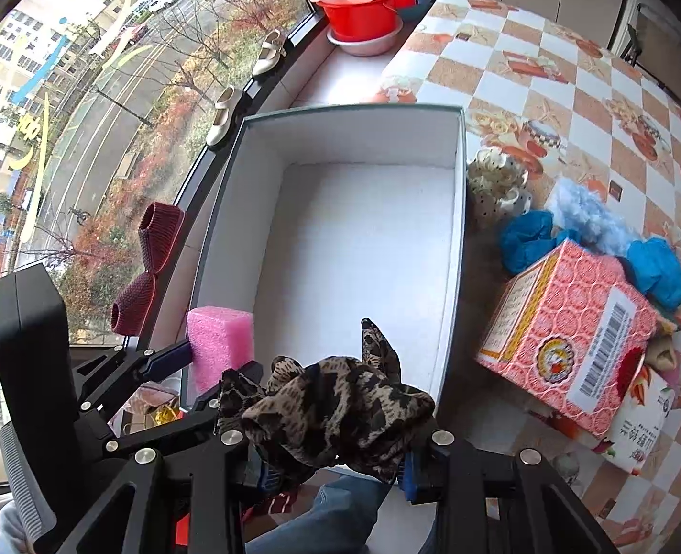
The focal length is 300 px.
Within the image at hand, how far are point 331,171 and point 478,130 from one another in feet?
0.590

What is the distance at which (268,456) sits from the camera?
71 mm

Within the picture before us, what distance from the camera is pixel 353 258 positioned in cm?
29.4

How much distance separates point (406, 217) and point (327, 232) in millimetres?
83

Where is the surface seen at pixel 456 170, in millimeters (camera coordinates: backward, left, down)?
(-237, -103, -96)

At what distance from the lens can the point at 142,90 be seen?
6.014 ft

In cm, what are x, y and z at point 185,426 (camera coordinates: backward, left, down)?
(-11.4, 7.5, 7.0)

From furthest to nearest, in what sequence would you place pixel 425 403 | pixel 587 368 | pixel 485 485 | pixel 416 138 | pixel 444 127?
pixel 416 138 > pixel 444 127 > pixel 587 368 > pixel 425 403 > pixel 485 485

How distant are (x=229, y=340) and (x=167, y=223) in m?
0.842

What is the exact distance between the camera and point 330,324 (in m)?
0.287

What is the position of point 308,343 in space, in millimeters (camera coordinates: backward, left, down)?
(-290, 32, 66)

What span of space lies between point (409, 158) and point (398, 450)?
0.913 ft

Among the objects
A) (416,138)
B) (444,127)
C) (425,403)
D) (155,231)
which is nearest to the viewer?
(425,403)

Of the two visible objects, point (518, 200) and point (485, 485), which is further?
point (518, 200)

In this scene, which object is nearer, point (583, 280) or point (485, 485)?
point (485, 485)

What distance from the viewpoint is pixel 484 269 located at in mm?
260

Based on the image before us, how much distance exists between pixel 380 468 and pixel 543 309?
0.329ft

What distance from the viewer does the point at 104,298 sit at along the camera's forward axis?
1.987 m

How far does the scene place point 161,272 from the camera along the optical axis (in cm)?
87.1

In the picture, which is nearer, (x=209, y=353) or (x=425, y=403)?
(x=425, y=403)

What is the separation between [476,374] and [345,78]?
4.013 ft

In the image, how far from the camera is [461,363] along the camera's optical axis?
0.249 metres

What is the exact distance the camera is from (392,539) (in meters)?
0.633
